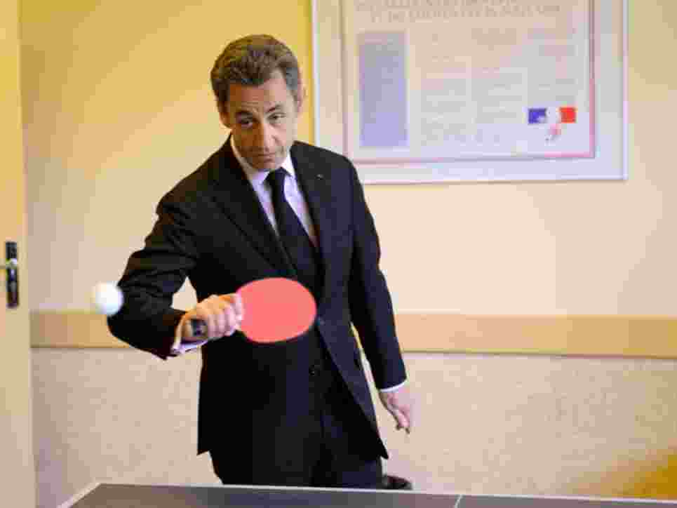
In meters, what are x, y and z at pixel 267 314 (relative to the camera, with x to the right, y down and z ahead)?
(-0.14, 0.12, 2.17)

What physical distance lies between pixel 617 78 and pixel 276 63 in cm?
170

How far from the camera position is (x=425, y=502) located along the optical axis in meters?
2.07

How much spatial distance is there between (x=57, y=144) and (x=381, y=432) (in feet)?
5.23

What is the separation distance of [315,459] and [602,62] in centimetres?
188

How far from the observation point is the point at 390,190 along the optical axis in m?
3.85

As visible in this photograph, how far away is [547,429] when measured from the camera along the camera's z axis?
3791 mm

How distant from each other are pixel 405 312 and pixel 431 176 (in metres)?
0.48

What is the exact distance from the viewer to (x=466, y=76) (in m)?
3.75

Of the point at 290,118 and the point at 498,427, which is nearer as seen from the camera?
the point at 290,118

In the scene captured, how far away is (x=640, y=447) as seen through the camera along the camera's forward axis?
12.2 ft

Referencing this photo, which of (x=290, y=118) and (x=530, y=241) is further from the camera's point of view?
(x=530, y=241)

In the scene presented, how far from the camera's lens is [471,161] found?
12.4 ft

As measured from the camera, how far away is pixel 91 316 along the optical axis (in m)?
4.10

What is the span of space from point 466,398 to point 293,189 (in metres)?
1.61

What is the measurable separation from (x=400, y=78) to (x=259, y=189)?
1.49 m

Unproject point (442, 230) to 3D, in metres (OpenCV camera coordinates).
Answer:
(0.36, -0.08, 3.82)

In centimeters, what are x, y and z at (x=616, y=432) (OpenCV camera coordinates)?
(93, 60, 373)

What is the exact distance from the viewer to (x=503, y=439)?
151 inches

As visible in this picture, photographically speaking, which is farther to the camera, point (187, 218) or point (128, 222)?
point (128, 222)

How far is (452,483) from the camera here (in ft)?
12.8
